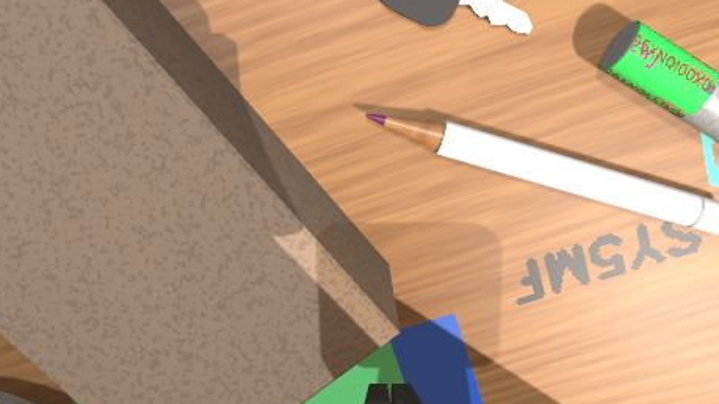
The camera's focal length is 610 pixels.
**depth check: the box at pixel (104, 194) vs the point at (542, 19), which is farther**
The point at (542, 19)

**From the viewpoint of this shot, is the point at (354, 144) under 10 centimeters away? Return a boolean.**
False

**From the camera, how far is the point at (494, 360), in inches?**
Approximately 7.5 inches

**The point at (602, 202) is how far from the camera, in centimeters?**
Approximately 17.7 centimeters

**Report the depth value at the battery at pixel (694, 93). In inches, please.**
Approximately 6.1 inches

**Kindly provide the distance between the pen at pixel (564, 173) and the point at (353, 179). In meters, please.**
Approximately 0.058 meters

